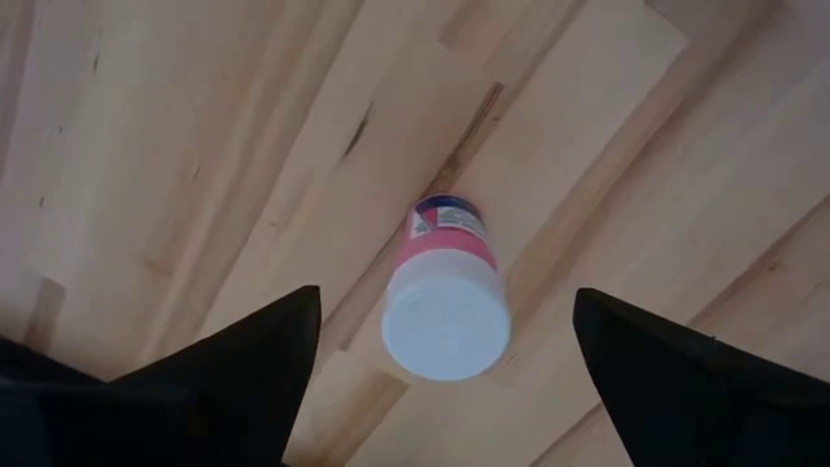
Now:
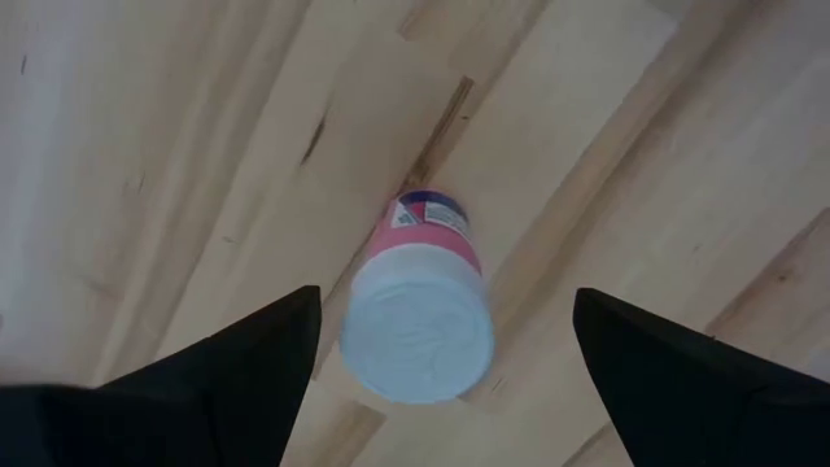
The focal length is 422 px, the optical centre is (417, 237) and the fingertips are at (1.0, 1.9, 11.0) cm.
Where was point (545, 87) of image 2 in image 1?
[567, 93]
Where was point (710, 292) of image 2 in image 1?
[705, 280]
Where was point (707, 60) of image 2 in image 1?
[714, 73]
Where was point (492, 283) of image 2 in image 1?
[508, 273]
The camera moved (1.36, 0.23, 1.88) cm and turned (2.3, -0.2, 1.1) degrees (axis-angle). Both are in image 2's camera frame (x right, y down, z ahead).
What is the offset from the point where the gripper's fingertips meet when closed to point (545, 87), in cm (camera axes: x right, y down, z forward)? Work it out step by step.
In image 1: (567, 93)
Lens distortion: small
With the camera's turn undone = (567, 93) rotated by (-2.3, 0.2, -1.1) degrees = (564, 109)
Disparity in y = 109 - 87 = 22 px
Pixels from centre = 109 - 237 = -128 px
Depth = (focal length × move down - pixels from centre × move ahead) / disparity = (422 × 0.23 - (-128) × 1.88) / 22 = (97.06 - (-240.64)) / 22 = 337.7 / 22 = 15.3 cm
Right of the camera = (x - centre x) × depth / focal length = (545 - 417) × 15.3 / 422 = 4.6 cm
Down from the camera = (y - centre y) × depth / focal length = (87 - 237) × 15.3 / 422 = -5.4 cm
From the fingertips = (right, down, depth) - fingertips = (4.6, -5.4, 15.3) - (1.0, 1.9, 11.0) = (3.6, -7.3, 4.3) cm
Between the fingers? no
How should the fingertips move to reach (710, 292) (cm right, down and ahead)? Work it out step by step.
In image 1: (705, 280)
Lens distortion: small
With the camera's turn undone = (705, 280) rotated by (-2.3, 0.2, -1.1) degrees = (709, 292)
Disparity in x = 709 - 710 = -1 px, too small to triangulate
Depth by eye ≈ 17.6 cm
Right of the camera ≈ 12.4 cm
Down from the camera ≈ 2.3 cm
From the fingertips = (right, down, depth) - fingertips = (12.4, 2.3, 17.6) - (1.0, 1.9, 11.0) = (11.4, 0.4, 6.6) cm
Between the fingers? no
